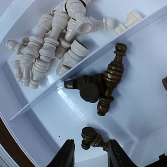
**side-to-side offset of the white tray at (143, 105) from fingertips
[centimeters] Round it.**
I need to move sideways to line up with the white tray at (143, 105), and the move is 5 centimeters to the right.

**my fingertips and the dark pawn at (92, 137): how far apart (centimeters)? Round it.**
The dark pawn at (92, 137) is located 2 centimeters from the end effector's fingertips.

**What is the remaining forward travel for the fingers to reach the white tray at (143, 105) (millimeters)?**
Projected onto the approach axis, the distance from the fingertips to the white tray at (143, 105) comes to 27 millimeters.

